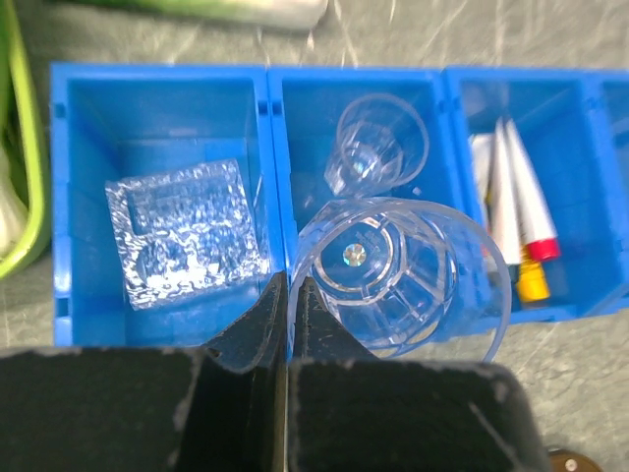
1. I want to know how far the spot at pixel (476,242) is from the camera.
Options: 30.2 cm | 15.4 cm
15.4 cm
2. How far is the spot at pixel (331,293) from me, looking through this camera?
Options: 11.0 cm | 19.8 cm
19.8 cm
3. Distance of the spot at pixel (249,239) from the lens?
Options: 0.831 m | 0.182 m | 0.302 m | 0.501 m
0.302 m
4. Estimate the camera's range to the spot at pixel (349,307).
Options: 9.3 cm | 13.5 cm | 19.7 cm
19.7 cm
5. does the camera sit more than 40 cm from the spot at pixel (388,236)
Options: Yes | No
No
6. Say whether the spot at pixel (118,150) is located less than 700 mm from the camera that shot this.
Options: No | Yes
Yes
